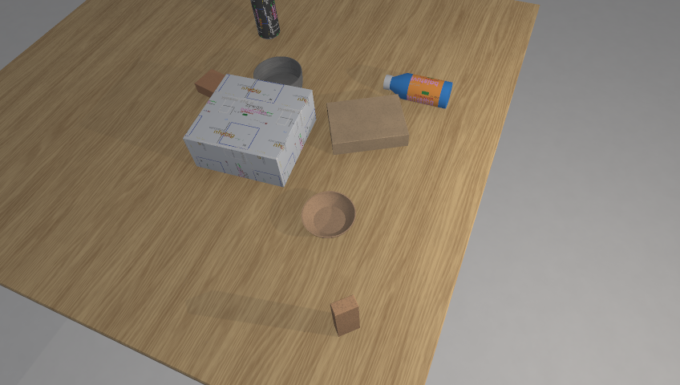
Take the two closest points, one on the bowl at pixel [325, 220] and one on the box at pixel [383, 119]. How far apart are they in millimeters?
102
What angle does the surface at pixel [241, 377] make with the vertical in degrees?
90
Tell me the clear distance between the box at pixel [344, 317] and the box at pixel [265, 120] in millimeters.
274
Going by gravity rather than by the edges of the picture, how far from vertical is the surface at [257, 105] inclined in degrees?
90
